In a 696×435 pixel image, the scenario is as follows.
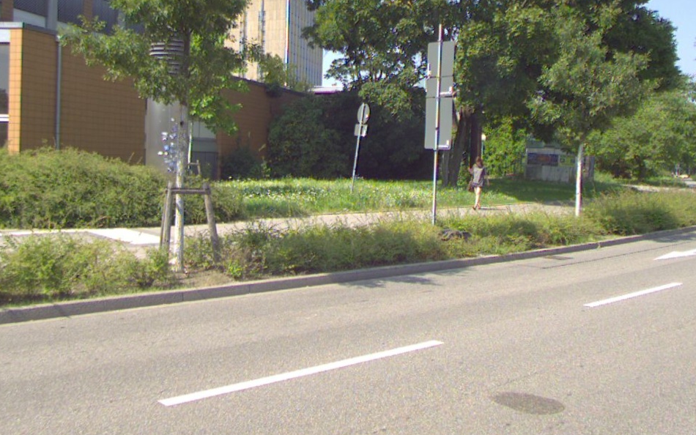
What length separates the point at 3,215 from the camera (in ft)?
43.4

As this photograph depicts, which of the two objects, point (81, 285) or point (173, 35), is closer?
point (81, 285)

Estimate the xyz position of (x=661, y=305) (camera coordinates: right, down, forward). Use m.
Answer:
(3.62, 0.97, 9.01)

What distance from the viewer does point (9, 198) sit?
13230 millimetres

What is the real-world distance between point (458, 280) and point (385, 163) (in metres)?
31.4

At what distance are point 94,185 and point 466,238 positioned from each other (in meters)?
7.41

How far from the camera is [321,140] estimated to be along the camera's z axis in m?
35.9

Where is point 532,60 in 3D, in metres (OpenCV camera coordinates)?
(7.64, -6.33, 31.00)

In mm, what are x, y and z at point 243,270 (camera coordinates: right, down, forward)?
(-1364, 666, 9382)

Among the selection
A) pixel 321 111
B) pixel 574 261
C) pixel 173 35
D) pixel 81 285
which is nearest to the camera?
pixel 81 285

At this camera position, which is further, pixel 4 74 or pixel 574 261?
pixel 4 74

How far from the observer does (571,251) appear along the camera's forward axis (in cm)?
1483

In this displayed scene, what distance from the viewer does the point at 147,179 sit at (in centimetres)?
1515

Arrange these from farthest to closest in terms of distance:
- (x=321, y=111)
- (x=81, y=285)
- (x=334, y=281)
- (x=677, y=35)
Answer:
(x=321, y=111) → (x=677, y=35) → (x=334, y=281) → (x=81, y=285)

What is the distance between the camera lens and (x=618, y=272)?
1183 cm

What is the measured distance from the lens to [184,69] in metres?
9.20

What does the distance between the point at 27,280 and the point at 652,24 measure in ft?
92.3

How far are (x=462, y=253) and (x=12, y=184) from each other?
8.61m

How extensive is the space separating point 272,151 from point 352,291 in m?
28.0

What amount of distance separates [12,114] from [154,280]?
14284mm

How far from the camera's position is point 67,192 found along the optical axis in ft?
45.5

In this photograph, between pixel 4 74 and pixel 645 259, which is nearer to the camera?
pixel 645 259

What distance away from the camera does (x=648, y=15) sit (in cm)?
2895
